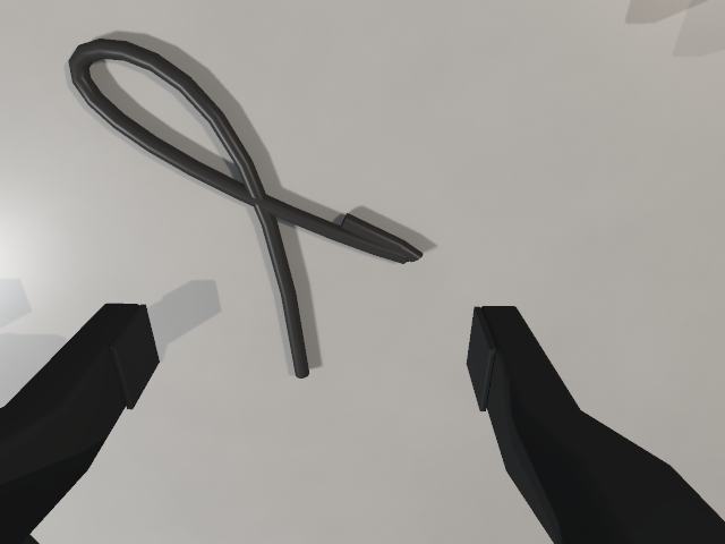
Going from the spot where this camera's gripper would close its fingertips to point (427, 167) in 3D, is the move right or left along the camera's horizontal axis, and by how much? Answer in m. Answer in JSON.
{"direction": "right", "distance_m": 0.036}

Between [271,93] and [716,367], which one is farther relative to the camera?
[716,367]

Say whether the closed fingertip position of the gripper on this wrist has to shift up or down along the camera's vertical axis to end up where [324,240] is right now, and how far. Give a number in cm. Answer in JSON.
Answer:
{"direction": "up", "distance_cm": 2.6}

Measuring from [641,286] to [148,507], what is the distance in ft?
0.916

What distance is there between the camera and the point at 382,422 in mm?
249

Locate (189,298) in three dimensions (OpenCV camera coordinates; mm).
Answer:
(-77, 12, 221)

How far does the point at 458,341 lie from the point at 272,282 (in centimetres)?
8.9

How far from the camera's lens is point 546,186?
0.649 ft

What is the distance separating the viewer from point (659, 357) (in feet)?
0.758

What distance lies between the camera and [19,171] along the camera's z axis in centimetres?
19.8

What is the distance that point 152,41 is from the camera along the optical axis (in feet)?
0.582

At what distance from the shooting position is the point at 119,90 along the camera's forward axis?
0.605ft

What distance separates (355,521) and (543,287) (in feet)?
0.560

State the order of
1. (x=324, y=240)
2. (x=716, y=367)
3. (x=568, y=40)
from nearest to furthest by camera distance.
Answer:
(x=568, y=40) → (x=324, y=240) → (x=716, y=367)

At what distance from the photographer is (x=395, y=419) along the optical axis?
0.814 ft

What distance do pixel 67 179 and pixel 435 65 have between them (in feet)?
0.498

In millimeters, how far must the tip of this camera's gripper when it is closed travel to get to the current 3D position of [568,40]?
148

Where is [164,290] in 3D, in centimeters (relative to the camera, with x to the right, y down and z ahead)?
(-8.8, 0.8, 21.9)

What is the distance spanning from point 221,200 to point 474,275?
112mm

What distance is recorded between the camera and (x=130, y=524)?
28.2 centimetres

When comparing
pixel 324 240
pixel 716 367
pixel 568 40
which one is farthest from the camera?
pixel 716 367

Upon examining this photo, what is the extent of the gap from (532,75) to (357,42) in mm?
65

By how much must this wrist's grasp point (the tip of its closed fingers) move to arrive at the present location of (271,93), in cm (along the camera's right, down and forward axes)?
(-2.4, -7.9, 8.4)

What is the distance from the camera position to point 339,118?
188mm

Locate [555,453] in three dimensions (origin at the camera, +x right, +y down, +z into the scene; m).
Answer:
(0.026, 0.024, 0.066)
